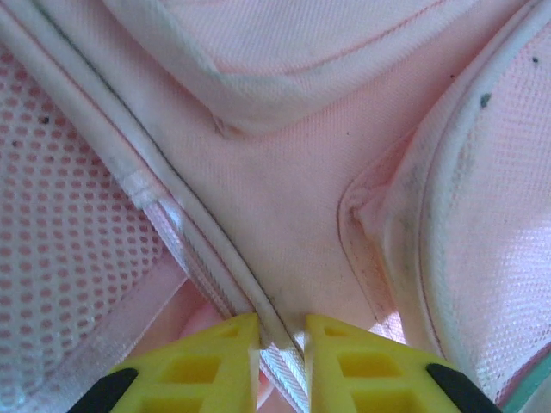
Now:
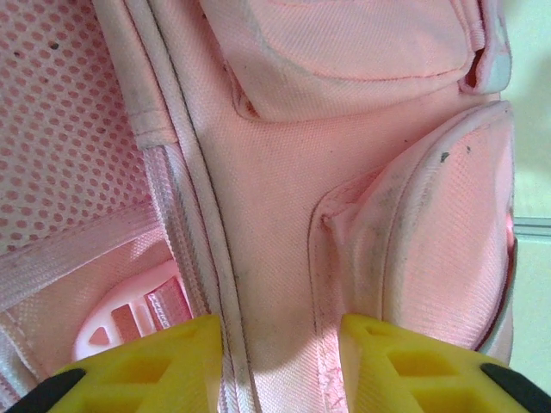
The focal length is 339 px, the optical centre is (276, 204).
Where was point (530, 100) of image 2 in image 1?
out of view
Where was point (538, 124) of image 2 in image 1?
out of view
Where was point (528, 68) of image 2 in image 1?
out of view
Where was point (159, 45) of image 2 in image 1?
moved
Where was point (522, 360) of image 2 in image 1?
out of view
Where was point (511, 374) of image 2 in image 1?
on the gripper
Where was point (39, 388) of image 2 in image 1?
on the gripper
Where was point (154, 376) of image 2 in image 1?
on the gripper
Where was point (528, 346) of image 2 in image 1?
out of view
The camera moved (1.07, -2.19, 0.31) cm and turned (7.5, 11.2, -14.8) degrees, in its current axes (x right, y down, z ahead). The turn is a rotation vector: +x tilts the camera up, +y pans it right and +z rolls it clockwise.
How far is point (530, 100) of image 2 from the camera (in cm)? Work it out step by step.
In image 1: out of view, so can't triangulate
Depth by eye ≈ 45.2 cm
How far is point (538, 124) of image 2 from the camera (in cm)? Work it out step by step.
In image 1: out of view, so can't triangulate
Depth by eye ≈ 48.0 cm
